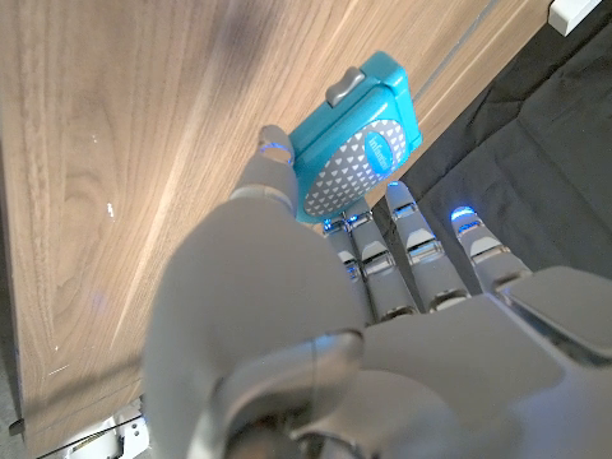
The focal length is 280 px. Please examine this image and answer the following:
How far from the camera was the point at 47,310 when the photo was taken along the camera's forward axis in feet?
1.116

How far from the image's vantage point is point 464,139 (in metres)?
0.737

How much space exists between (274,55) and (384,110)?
0.569 feet

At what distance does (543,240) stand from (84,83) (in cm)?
89.8

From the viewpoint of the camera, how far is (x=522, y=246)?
27.85 inches

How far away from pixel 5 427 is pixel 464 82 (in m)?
1.283

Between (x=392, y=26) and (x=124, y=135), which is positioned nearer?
(x=124, y=135)

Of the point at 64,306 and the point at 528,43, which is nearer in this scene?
the point at 64,306

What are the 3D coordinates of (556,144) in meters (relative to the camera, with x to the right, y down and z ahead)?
(0.592, -0.183, 0.630)

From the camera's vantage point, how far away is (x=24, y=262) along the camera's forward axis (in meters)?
0.271

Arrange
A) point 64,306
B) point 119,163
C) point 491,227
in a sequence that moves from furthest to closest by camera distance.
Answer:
point 491,227, point 64,306, point 119,163

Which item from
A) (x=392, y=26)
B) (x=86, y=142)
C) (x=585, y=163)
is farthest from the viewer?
(x=585, y=163)

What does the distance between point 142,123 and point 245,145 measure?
0.344 feet

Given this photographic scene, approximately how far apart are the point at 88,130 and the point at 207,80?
8.9 centimetres

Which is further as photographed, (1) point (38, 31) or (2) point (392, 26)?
(2) point (392, 26)

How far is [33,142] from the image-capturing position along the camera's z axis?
0.201 metres

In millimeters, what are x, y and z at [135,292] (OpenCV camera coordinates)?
(-241, 84, 421)

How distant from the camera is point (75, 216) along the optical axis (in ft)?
0.862

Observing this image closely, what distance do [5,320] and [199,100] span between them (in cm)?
103.7

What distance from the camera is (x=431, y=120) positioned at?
22.70 inches

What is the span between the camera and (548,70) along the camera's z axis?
0.614m

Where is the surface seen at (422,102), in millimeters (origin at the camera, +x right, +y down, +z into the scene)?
(206, -203, 489)

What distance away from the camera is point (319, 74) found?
0.299 meters
